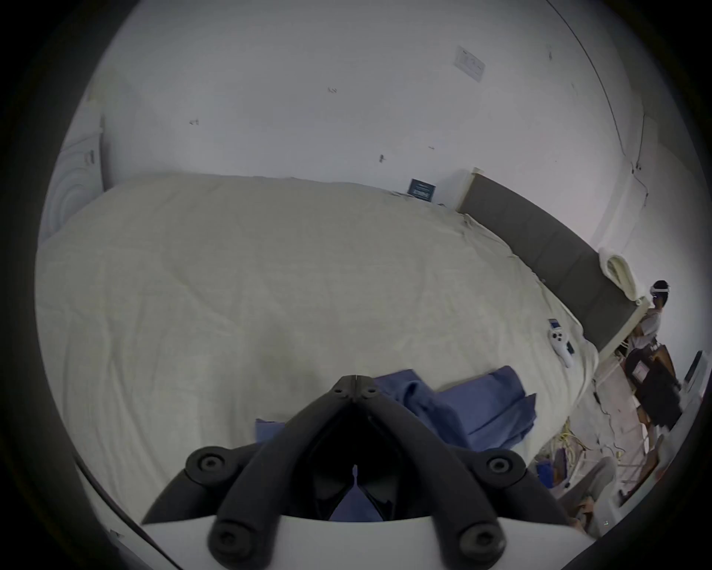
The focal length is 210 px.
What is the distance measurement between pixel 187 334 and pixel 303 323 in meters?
0.17

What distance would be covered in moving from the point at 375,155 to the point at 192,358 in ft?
3.69

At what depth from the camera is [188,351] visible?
8.19 inches

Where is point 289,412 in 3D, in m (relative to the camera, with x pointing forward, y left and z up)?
(0.204, 0.076, -0.144)

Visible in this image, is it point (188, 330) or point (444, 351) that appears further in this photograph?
point (444, 351)

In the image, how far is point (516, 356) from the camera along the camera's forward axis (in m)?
0.37

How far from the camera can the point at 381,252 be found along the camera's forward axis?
0.52 metres

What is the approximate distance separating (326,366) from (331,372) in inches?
0.42

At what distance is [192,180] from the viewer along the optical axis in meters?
0.63

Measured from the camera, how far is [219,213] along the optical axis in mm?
471

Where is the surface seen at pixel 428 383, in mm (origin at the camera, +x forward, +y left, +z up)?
(282, -108, -147)

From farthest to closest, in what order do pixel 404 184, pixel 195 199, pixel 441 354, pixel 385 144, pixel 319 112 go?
pixel 404 184 > pixel 385 144 > pixel 319 112 > pixel 195 199 > pixel 441 354

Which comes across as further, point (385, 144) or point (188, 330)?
point (385, 144)

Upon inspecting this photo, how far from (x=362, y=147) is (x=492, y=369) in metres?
1.07

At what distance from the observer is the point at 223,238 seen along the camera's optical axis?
39.6cm

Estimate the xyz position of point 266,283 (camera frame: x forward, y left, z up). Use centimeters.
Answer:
(33.8, 15.4, 0.4)

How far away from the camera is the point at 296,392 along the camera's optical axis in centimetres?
22.4

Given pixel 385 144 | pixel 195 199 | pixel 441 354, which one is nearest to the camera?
pixel 441 354

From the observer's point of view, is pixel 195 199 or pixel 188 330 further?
pixel 195 199

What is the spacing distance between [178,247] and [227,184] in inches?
18.67

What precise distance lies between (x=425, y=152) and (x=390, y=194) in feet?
1.17

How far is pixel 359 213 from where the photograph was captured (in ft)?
2.27

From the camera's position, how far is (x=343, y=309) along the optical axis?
1.137 ft
